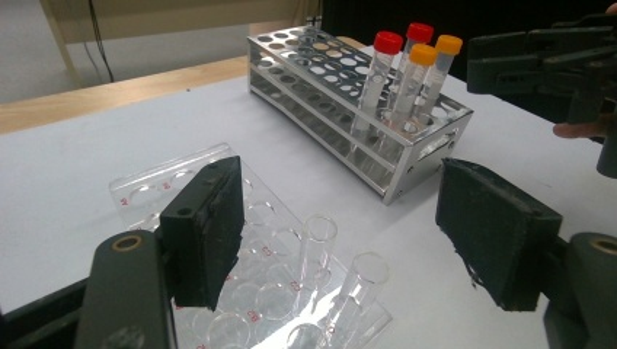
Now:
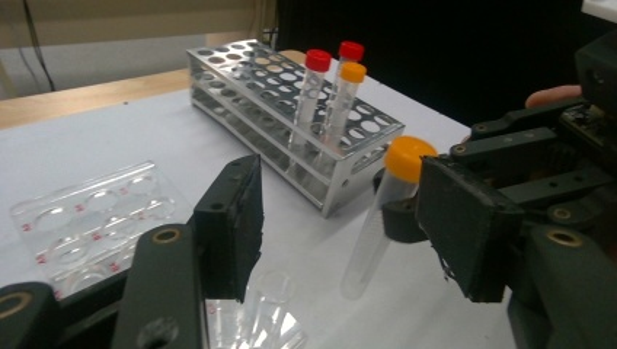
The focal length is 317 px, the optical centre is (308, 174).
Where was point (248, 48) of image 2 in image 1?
[305, 34]
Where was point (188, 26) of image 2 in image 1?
[234, 17]
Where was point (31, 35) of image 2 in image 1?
[94, 30]
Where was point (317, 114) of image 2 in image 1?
[380, 99]
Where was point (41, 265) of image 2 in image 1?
hidden
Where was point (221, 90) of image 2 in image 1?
[280, 76]
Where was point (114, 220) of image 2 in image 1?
hidden
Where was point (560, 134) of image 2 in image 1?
out of view
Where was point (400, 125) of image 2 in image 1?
[469, 111]
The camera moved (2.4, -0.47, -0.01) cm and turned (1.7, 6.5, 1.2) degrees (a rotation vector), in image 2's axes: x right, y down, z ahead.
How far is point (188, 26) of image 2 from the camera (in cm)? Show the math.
In image 1: (234, 17)
Lens distortion: small
With the camera's turn undone = (234, 17) rotated by (-1.7, -6.5, -1.2) degrees = (193, 25)
Shift in x = 193 − 188 = 5 px, too small to triangulate
Depth by eye ≈ 152.6 cm
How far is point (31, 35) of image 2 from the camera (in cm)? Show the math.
In image 1: (94, 30)
Lens distortion: small
With the camera's turn undone = (94, 30) rotated by (-1.7, -6.5, -1.2) degrees = (37, 34)
Shift in x = 37 − 31 = 6 px, too small to triangulate
Depth by eye ≈ 115.7 cm
